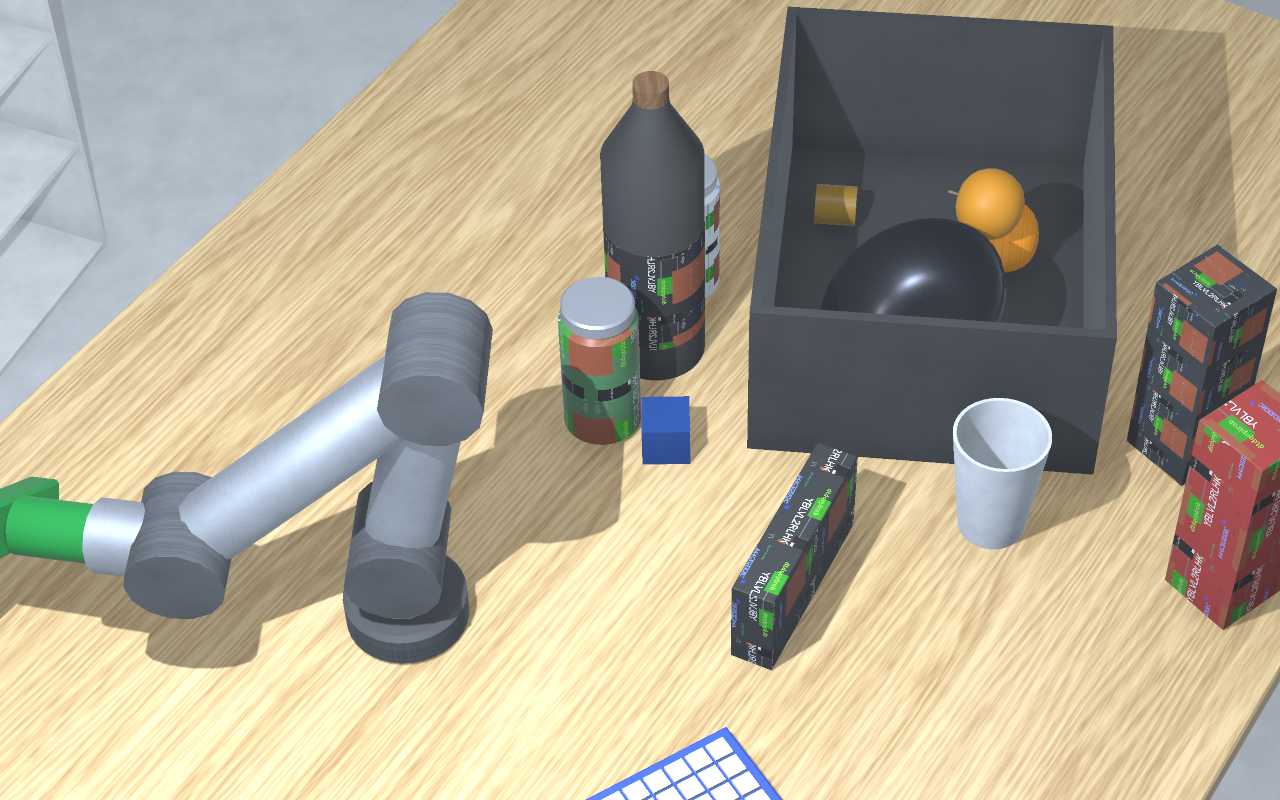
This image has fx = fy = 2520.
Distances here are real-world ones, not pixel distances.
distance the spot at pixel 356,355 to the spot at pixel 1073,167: 2.3 ft
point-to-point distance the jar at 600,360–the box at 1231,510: 1.7 ft
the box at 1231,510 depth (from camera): 6.5 ft
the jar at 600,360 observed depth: 7.0 ft
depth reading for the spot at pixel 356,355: 7.5 ft
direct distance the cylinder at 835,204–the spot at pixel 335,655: 2.2 ft
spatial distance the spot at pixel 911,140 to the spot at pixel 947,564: 1.7 ft
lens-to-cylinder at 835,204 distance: 7.7 ft
